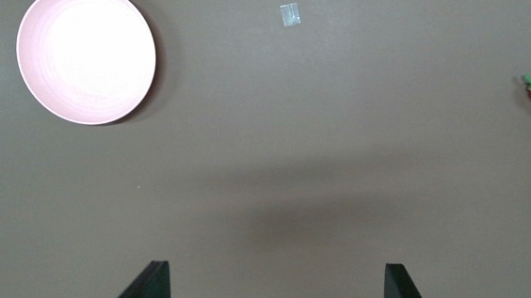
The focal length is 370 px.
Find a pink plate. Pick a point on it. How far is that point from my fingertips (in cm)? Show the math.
Where the fingertips would meet: at (278, 270), depth ~ 16.4 cm
Pink plate: at (86, 51), depth ~ 53.2 cm
Ahead = object depth - fingertip depth = 53.2 - 16.4 = 36.8 cm
Right of the fingertips ~ -30.6 cm
Down from the fingertips ~ -18.3 cm
Distance = sqrt(ahead**2 + right**2 + down**2) = sqrt(36.8**2 + (-30.6)**2 + (-18.3)**2) = 51.2 cm
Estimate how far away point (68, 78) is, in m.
0.538
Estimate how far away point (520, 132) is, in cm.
54.4
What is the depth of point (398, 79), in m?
0.536
